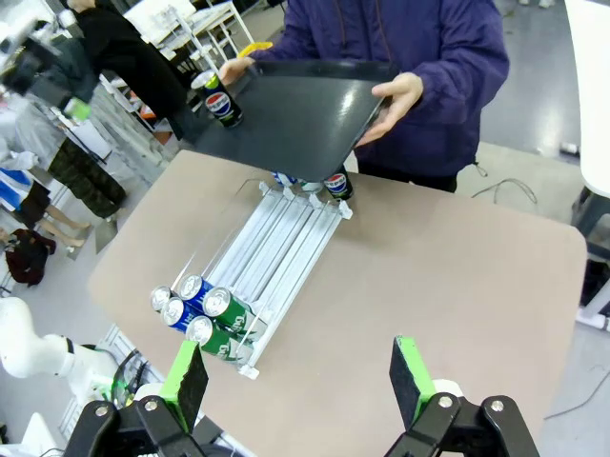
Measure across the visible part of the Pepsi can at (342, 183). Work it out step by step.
Physical span ≈ 4.6 cm
Opposite edges: (331, 192), (349, 179)
Apparent span = √((349 − 331)² + (192 − 179)²) = 22 px
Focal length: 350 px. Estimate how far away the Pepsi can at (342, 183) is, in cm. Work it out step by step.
Depth = focal length × physical span / apparent span = 350 × 4.6 / 22 = 73.2 cm
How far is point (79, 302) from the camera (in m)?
2.392
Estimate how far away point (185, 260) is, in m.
0.813
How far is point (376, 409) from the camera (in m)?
0.480
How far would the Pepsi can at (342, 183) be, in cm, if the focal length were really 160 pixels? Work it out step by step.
Depth = focal length × physical span / apparent span = 160 × 4.6 / 22 = 33.5 cm
